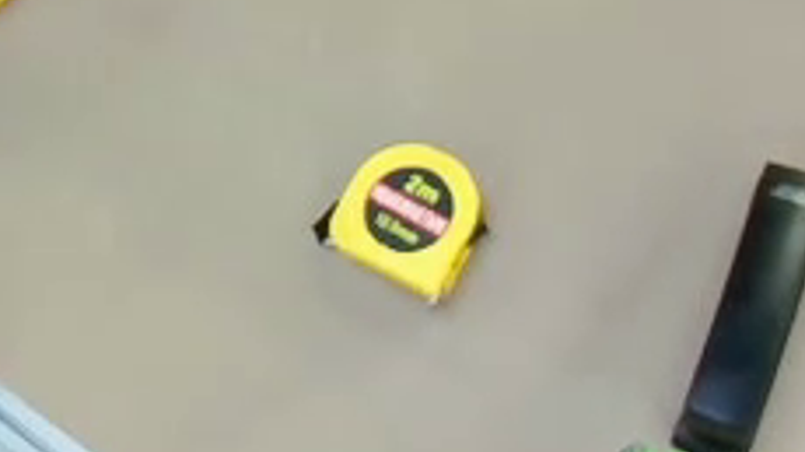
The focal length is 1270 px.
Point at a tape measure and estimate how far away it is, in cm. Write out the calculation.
Position in the image: (411, 215)
Edges: (376, 271), (443, 152)
Span in pixels = √((443 - 376)² + (271 - 152)²) = 137 px
Real span ≈ 5.8 cm
Depth = focal length × real span / span in pixels = 1270 × 5.8 / 137 = 53.8 cm
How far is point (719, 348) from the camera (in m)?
0.46
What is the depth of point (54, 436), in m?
0.73
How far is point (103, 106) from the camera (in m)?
0.63
